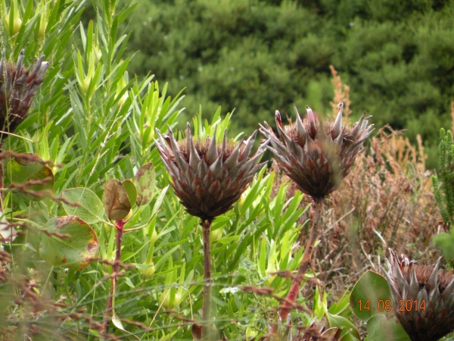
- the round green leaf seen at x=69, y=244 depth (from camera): 0.982 m
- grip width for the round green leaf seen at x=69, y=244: 0.066 m
